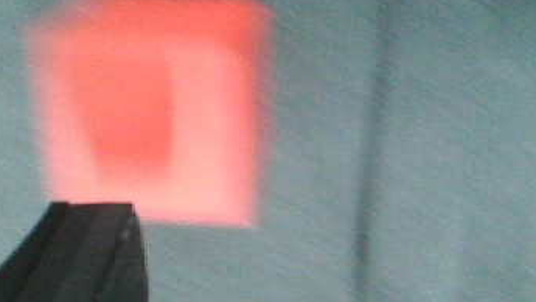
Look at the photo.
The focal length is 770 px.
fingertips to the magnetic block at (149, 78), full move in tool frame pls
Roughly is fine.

left: 4 centimeters, then up: 1 centimeter, then forward: 4 centimeters

